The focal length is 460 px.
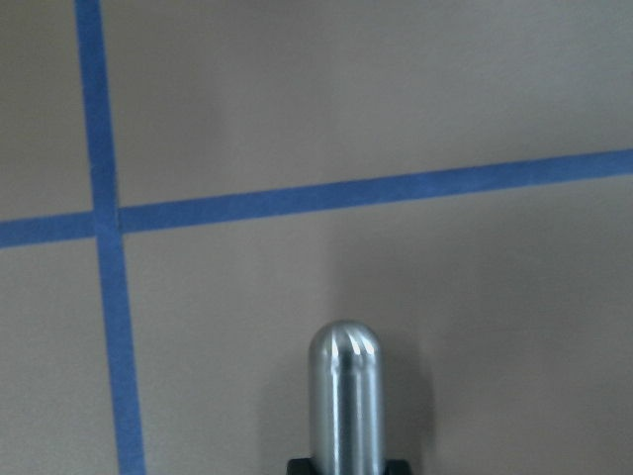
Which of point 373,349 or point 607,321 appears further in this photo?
point 607,321

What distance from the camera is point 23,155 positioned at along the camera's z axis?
0.170m

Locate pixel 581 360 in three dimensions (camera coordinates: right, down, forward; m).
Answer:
(0.099, 0.045, 0.172)

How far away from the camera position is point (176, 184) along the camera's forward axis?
0.171 m

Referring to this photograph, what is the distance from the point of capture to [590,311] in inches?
6.81

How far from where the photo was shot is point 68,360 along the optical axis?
16.9cm

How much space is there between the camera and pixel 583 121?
174 mm

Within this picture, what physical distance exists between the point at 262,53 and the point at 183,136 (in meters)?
0.043

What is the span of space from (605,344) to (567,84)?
0.326 feet

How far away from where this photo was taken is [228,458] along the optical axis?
168 millimetres

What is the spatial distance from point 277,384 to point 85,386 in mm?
71

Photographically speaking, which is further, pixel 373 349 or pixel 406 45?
pixel 406 45

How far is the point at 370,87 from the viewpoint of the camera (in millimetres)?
173

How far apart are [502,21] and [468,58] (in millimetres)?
20

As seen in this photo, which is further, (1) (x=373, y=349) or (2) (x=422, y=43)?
(2) (x=422, y=43)

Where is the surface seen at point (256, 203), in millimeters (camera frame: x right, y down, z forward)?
(-23, -14, 171)

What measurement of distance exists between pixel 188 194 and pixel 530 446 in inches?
6.24

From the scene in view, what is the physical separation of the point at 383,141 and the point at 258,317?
0.080m

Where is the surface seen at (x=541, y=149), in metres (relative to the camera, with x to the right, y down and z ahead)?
(0.085, -0.034, 0.174)

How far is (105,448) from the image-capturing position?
16.8 cm

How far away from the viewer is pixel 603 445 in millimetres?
172
